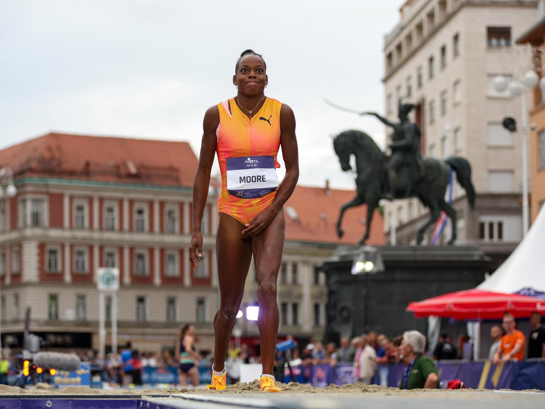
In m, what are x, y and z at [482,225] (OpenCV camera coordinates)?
(12.30, 1.25, 75.32)

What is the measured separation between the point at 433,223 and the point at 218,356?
28.2 m

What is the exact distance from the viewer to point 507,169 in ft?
249

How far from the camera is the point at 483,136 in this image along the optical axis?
250ft

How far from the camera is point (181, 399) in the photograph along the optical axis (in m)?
5.68

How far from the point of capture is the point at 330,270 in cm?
3726

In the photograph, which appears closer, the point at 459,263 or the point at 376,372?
the point at 376,372

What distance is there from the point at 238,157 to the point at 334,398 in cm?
378

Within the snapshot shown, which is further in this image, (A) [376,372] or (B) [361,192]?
(B) [361,192]

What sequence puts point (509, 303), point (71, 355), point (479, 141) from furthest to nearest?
point (479, 141), point (509, 303), point (71, 355)

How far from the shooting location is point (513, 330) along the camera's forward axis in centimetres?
1725

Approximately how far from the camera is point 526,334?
2805 cm

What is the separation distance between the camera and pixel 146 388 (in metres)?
11.1

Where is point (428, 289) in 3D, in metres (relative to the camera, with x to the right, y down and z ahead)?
(4.41, 2.41, 36.28)

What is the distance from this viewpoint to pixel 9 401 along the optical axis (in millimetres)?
7234

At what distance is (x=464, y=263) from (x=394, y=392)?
3041 centimetres

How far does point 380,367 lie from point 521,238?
5368 centimetres

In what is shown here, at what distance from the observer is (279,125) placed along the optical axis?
809 cm

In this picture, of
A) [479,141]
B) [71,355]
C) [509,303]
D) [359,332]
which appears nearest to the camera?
[71,355]

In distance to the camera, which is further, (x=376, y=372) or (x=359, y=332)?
(x=359, y=332)

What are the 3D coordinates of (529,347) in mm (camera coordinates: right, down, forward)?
(3822, 2121, 19132)

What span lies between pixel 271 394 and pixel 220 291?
2.18 m

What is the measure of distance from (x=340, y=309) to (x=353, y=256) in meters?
1.60
